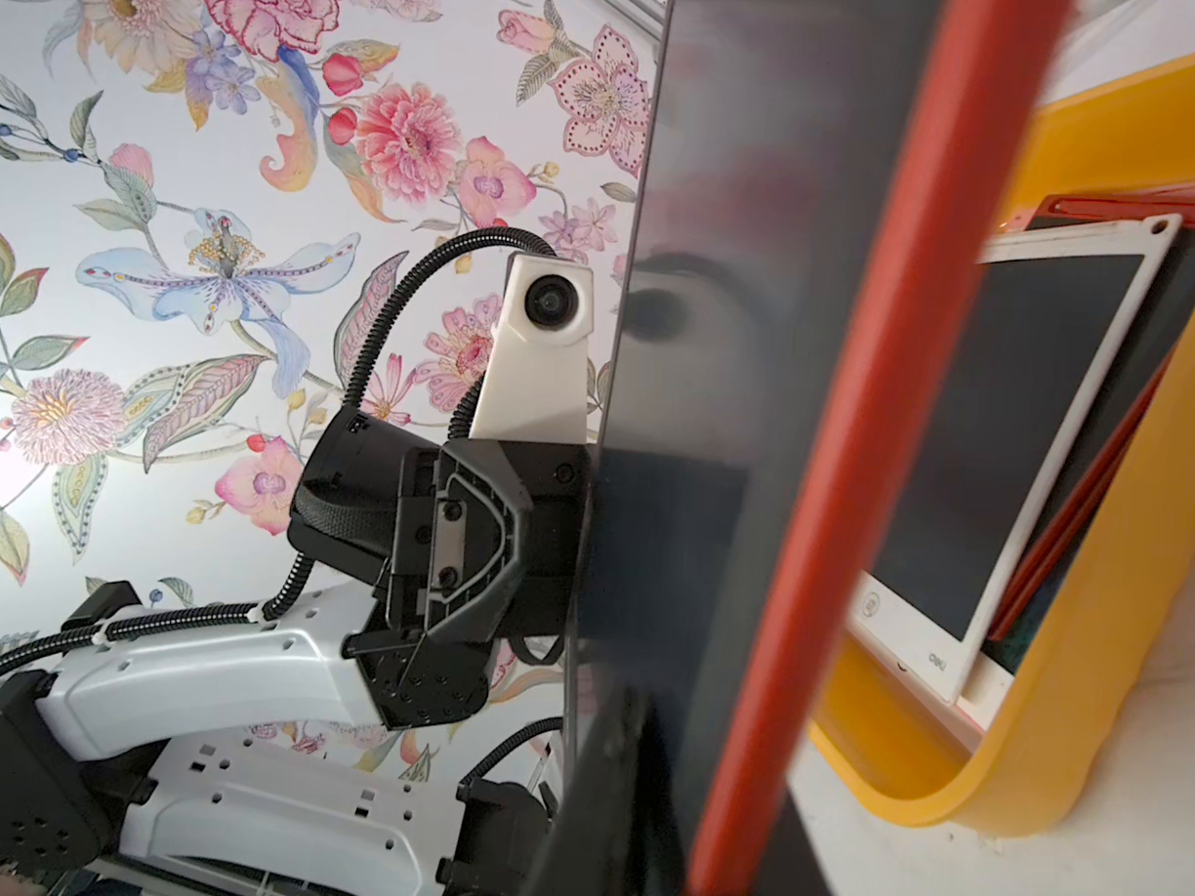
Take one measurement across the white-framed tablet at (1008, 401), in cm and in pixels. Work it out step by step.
Physical size ≈ 25.6 cm
Opposite edges: (893, 665), (1087, 223)
Apparent size = √((1087 − 893)² + (665 − 223)²) = 483 px
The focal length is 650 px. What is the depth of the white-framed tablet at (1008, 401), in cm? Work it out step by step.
Distance = focal length × physical size ÷ apparent size = 650 × 25.6 ÷ 483 = 34.5 cm
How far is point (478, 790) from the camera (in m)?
0.48
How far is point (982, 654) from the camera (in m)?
0.32
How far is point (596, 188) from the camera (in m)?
0.84
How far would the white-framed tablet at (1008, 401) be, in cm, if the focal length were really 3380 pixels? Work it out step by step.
Distance = focal length × physical size ÷ apparent size = 3380 × 25.6 ÷ 483 = 179.1 cm
